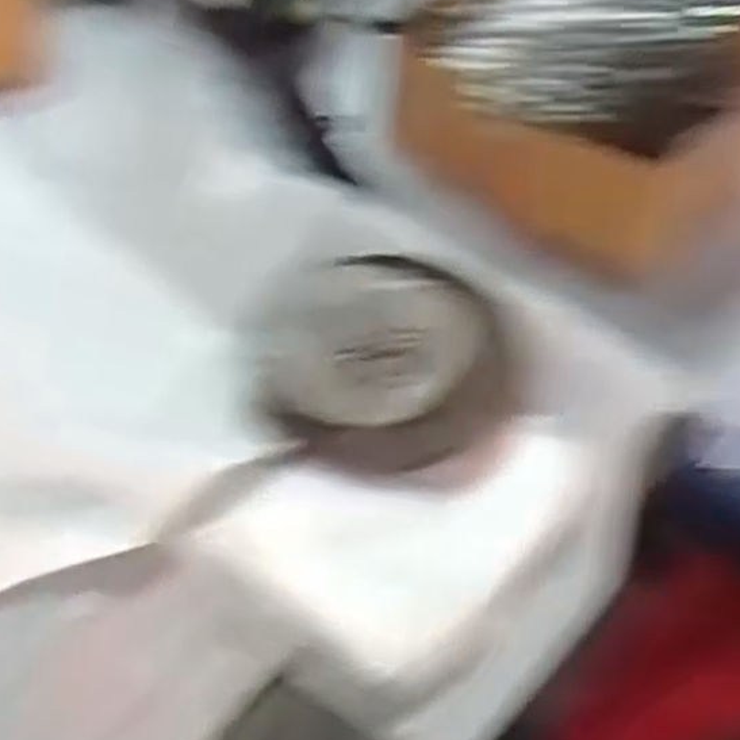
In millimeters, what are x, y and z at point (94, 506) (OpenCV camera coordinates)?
(-112, 56, 412)

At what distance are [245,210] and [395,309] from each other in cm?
10.1

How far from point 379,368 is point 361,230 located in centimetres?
8.4

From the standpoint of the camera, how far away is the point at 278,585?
0.405m

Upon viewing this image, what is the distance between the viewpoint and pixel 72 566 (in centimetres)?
39.6

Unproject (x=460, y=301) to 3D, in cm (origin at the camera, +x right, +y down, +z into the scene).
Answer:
(3.6, -2.8, 45.3)

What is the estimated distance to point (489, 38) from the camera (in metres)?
0.515

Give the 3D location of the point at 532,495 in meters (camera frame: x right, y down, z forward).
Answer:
(0.062, 0.050, 0.422)

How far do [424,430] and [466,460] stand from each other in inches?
0.84

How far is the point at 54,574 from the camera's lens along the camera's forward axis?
39.4 cm

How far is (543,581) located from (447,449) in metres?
0.067

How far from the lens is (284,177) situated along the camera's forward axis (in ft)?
1.681

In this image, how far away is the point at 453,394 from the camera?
1.458ft

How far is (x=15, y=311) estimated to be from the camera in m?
0.460

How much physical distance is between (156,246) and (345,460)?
14.4 centimetres

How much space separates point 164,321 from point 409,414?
0.121 m

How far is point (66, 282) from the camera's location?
0.476 m

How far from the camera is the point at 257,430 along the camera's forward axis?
17.45 inches
